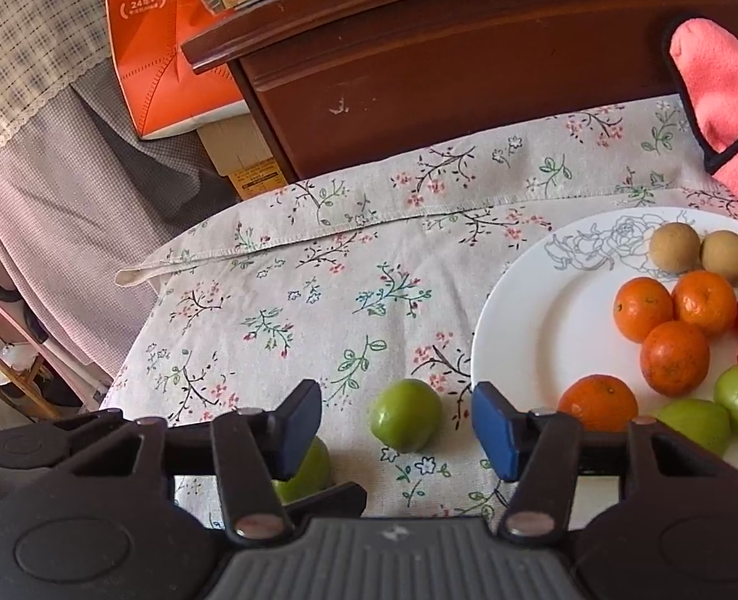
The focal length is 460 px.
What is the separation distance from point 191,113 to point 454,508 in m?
0.44

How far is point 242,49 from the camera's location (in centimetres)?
28.2

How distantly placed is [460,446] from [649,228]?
0.535 feet

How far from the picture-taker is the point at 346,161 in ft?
1.17

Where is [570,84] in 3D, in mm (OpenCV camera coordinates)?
(141, -152, 277)

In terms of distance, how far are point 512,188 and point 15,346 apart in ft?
2.99

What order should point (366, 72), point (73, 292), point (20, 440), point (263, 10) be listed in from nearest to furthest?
point (20, 440), point (263, 10), point (366, 72), point (73, 292)

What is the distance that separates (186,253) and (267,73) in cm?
17.2

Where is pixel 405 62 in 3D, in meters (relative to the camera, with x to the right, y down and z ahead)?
(0.023, -0.164, 0.288)

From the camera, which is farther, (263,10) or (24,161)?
(24,161)

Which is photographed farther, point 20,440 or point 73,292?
point 73,292

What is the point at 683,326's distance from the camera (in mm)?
156

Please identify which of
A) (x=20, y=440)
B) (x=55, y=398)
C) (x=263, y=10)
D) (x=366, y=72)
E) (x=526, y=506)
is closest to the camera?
(x=526, y=506)

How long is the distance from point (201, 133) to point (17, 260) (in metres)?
0.31

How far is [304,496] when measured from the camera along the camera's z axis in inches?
7.24

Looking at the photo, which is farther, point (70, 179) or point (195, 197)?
point (195, 197)

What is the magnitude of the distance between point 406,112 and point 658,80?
192mm

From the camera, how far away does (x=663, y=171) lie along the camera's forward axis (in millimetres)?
257

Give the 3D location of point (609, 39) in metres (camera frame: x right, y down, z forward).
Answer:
(0.162, -0.177, 0.245)

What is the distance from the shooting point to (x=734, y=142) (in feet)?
0.71

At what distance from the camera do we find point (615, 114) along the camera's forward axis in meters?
0.26

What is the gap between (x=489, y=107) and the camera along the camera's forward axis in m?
0.30

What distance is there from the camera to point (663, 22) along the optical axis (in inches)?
8.86
